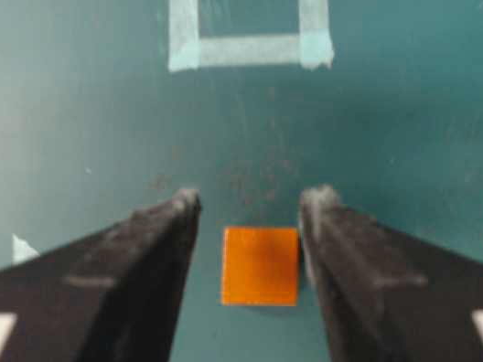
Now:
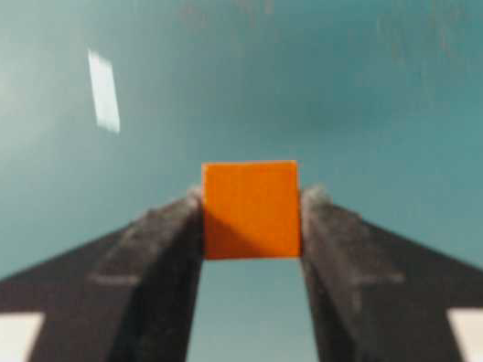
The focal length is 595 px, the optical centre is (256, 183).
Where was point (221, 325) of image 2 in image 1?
out of view
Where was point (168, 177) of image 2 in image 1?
out of view
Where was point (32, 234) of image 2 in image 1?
out of view
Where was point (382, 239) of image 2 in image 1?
on the gripper
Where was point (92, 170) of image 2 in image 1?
out of view
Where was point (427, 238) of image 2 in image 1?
out of view
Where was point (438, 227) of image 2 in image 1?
out of view
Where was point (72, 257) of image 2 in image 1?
on the gripper
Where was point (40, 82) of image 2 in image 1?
out of view
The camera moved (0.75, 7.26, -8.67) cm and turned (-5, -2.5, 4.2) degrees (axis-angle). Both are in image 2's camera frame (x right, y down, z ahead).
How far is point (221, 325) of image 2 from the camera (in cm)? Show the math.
In image 1: out of view, so can't triangulate
Depth ≈ 29.6 cm
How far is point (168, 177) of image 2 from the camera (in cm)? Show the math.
In image 1: out of view, so can't triangulate
Depth ≈ 30.6 cm
